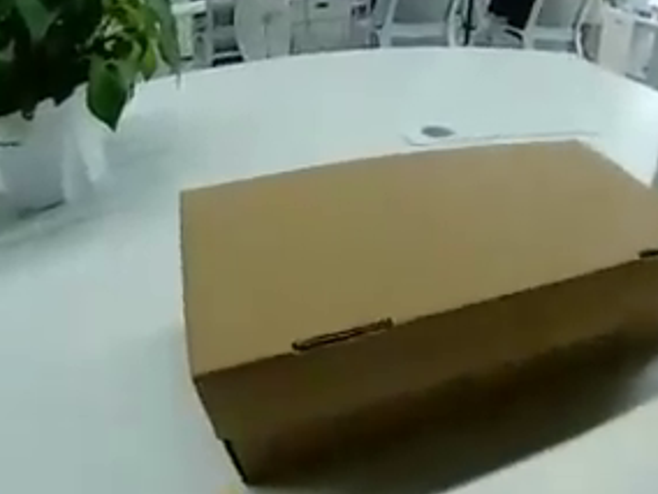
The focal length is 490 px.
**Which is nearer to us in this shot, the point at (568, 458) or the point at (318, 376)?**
the point at (318, 376)

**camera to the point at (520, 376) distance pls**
9.5 inches

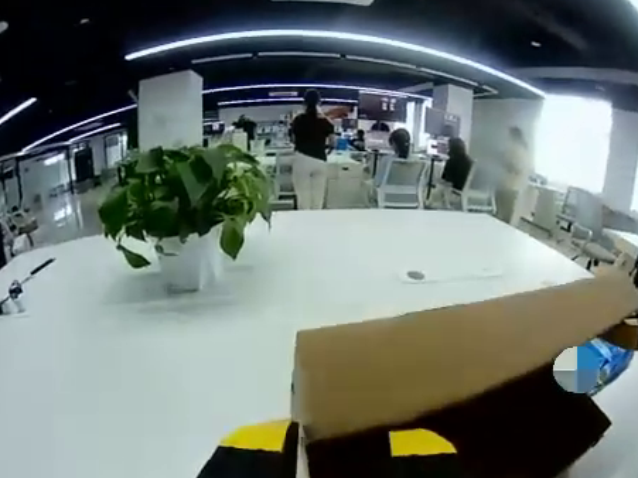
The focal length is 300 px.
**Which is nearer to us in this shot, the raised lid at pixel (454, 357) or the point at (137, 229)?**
the raised lid at pixel (454, 357)

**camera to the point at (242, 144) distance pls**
203.5 inches

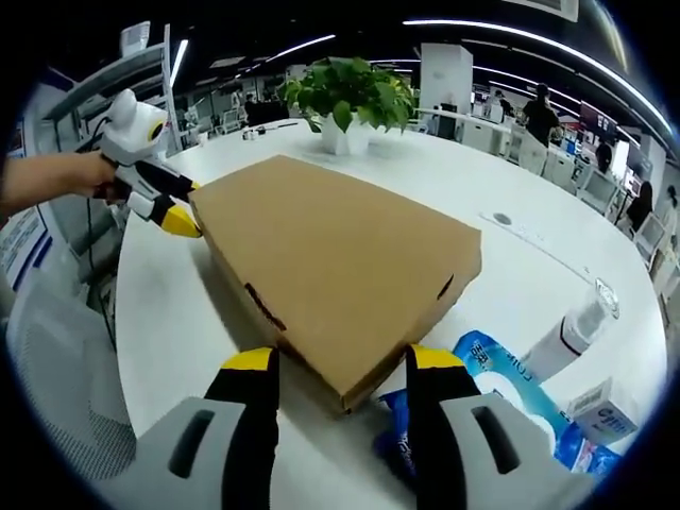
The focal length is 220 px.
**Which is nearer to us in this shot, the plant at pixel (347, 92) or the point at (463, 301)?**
the point at (463, 301)

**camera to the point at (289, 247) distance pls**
5.4 inches

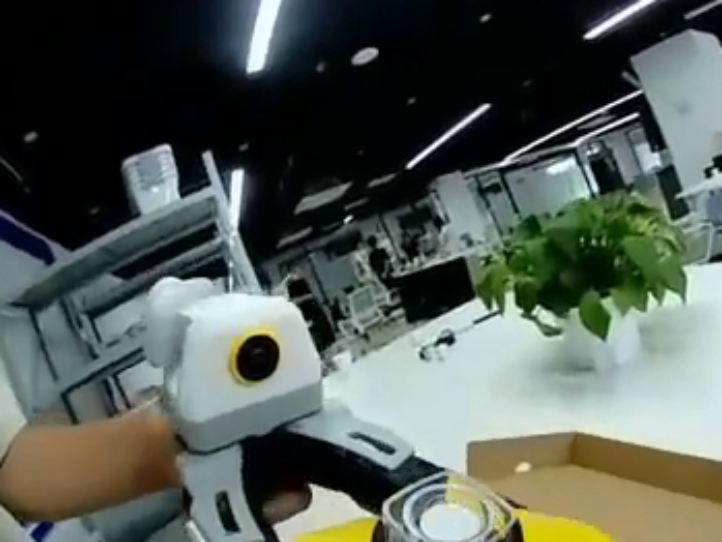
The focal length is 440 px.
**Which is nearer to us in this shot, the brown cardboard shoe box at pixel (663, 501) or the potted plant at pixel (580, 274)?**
the brown cardboard shoe box

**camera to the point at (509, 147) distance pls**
212.8 inches

